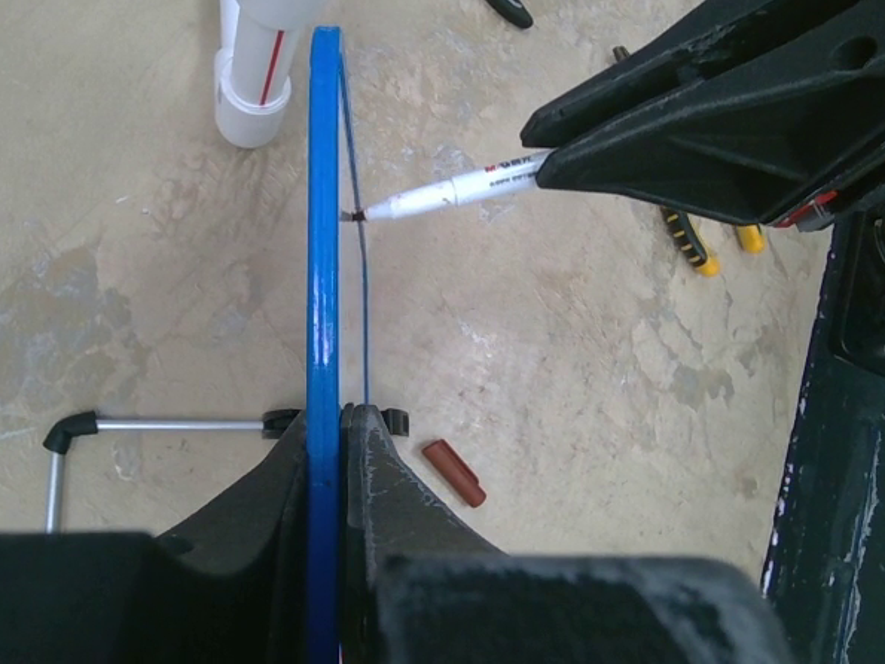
how much do we shift the wrist sideways to center the fingers on the marker at (x=503, y=179)
Answer in a sentence.
The side offset from the fingertips to the marker at (x=503, y=179) works out to 4.7 cm to the right.
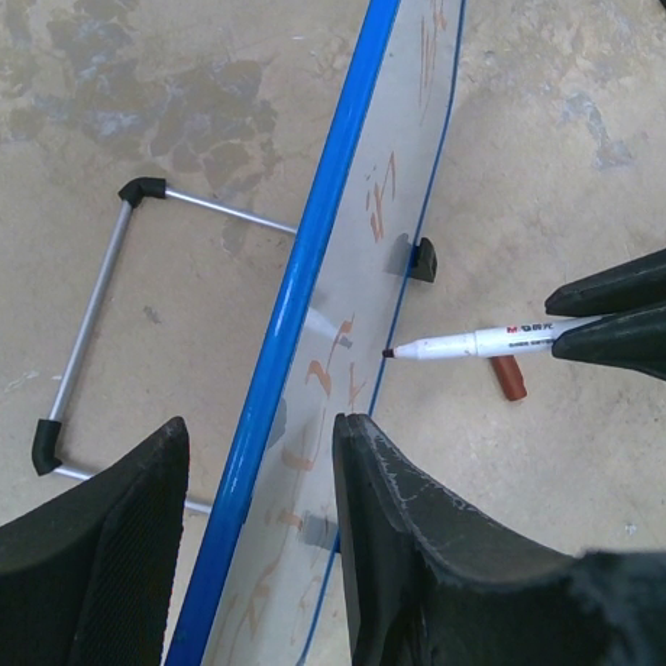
how much do we shift the wrist sideways to center the fingers on the marker at (x=514, y=339)
Answer in a sentence.
The side offset from the fingertips to the marker at (x=514, y=339) works out to 7.7 cm to the right.
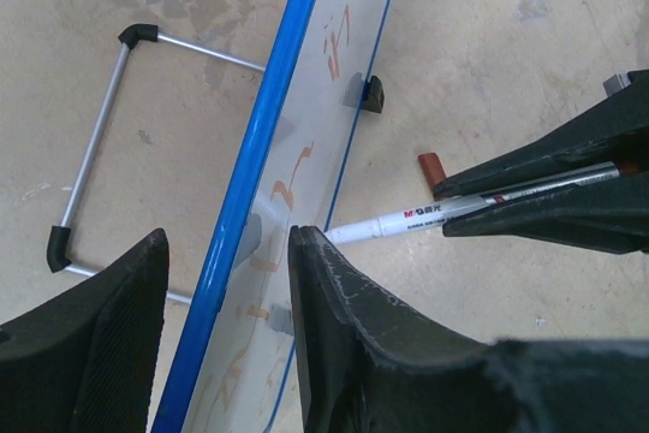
how much do we shift the wrist sideways to center the fingers on the white marker at (x=421, y=218)
Answer in a sentence.
The side offset from the fingertips to the white marker at (x=421, y=218) works out to 7.0 cm to the right.
